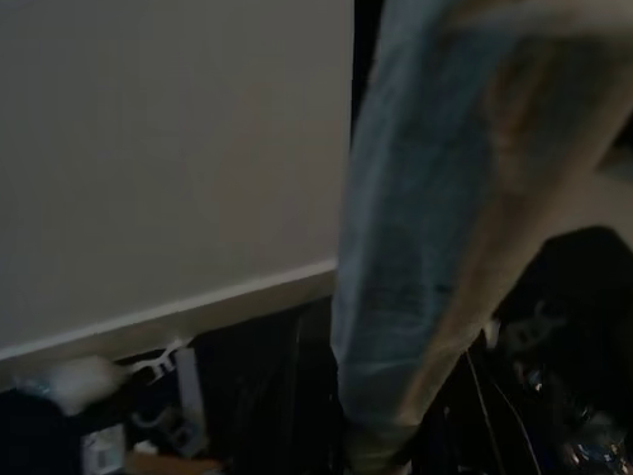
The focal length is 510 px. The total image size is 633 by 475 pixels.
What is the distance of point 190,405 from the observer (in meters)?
0.639

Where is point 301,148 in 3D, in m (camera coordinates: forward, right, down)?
(0.533, -0.014, -0.092)

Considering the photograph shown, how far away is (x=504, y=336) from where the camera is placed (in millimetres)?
667

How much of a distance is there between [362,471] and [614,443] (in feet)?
1.994

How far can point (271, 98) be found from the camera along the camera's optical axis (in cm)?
47.8

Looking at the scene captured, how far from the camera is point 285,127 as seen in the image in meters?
0.507

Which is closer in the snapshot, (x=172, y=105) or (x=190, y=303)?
(x=172, y=105)

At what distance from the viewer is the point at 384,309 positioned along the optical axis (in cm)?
5.5

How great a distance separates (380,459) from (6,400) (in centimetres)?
71.4

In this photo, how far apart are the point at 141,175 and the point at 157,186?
0.071ft

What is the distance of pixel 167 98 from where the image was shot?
44.5cm

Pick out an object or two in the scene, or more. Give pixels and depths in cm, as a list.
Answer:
- pale broom handle (442, 212): 5.1 cm

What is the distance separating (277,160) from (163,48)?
162mm

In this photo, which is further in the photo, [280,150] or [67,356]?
[67,356]

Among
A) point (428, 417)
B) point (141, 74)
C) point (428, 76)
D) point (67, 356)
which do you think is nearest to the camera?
point (428, 76)

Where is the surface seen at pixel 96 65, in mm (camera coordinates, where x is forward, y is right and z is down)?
(405, -169, -133)

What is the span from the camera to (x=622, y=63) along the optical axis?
41 millimetres

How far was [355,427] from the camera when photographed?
6.8cm
